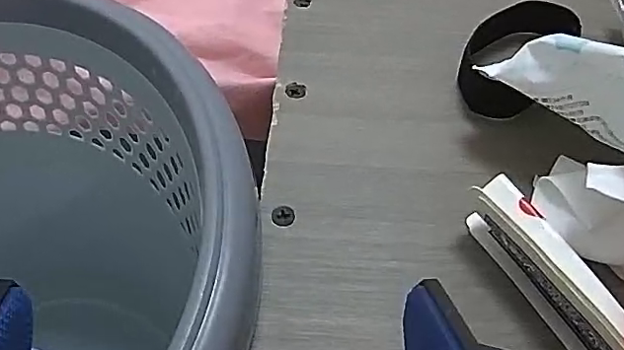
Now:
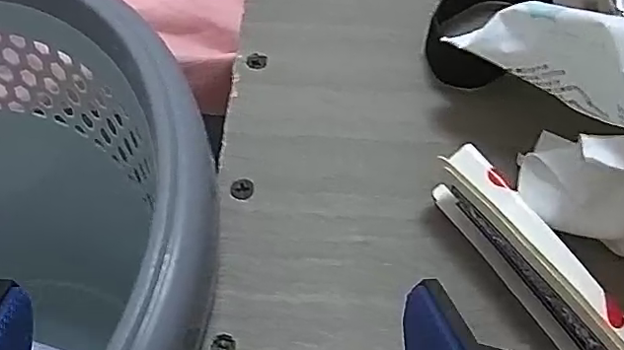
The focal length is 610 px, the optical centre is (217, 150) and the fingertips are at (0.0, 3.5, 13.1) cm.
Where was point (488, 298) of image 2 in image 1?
[516, 321]
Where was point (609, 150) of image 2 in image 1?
[621, 178]
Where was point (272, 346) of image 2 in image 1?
out of view
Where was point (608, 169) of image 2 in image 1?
[608, 197]
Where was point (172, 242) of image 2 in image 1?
[220, 266]
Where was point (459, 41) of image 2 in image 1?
[489, 71]
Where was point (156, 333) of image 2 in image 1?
out of view
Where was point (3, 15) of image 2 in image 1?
[42, 39]
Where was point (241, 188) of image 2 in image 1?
[282, 215]
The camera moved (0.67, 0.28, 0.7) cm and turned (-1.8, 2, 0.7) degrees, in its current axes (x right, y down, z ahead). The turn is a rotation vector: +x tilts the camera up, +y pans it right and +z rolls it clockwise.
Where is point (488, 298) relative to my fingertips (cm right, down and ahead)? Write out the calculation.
In image 1: (516, 321)
Lens distortion: too large to triangulate
Estimated depth ≈ 17.0 cm
Right of the camera ≈ 8.3 cm
Down from the camera ≈ 4.5 cm
From the fingertips = (right, down, depth) - fingertips = (8.3, 4.5, 17.0) - (0.0, 3.5, 13.1) = (8.3, 1.0, 3.9) cm
Would the fingertips close on that exact spot? no
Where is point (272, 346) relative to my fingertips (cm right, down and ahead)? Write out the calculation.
In image 1: out of view, so can't triangulate
Estimated depth ≈ 16.8 cm
Right of the camera ≈ 1.6 cm
Down from the camera ≈ 5.6 cm
From the fingertips = (right, down, depth) - fingertips = (1.6, 5.6, 16.8) - (0.0, 3.5, 13.1) = (1.6, 2.1, 3.7) cm
Would the fingertips close on that exact spot? no
